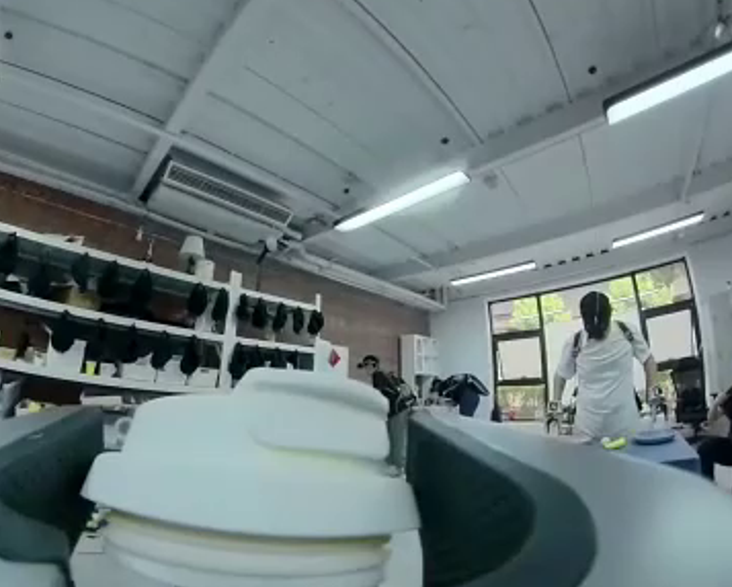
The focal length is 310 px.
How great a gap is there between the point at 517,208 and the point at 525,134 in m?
1.357

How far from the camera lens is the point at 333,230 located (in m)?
3.453

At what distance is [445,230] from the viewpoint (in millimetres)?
3943

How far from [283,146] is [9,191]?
8.175 feet

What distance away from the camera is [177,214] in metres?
2.535

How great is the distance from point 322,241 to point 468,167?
2.089 meters

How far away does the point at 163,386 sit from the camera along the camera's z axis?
1.836 meters

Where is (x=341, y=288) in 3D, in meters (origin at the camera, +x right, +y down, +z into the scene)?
(-0.348, -0.072, 4.579)

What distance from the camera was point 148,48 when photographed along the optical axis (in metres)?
1.186

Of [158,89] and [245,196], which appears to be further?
[245,196]

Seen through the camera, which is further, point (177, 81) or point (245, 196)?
point (245, 196)

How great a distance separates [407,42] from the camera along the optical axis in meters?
1.527

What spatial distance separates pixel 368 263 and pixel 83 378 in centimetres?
401.8

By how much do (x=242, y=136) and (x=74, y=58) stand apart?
1.363m

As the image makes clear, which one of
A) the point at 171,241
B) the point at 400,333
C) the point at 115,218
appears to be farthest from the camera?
the point at 400,333

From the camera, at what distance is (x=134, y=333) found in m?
1.696

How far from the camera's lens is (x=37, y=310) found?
1.354 m

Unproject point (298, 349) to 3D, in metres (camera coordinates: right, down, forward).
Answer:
(-0.620, 0.545, 2.910)

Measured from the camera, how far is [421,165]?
268.8 centimetres

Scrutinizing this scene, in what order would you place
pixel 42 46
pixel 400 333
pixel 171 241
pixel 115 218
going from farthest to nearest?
pixel 400 333 → pixel 171 241 → pixel 115 218 → pixel 42 46

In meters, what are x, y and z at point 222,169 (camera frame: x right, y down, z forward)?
(-1.202, -1.093, 2.359)

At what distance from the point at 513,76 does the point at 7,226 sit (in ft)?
11.388

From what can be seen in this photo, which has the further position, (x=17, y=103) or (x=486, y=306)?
(x=486, y=306)
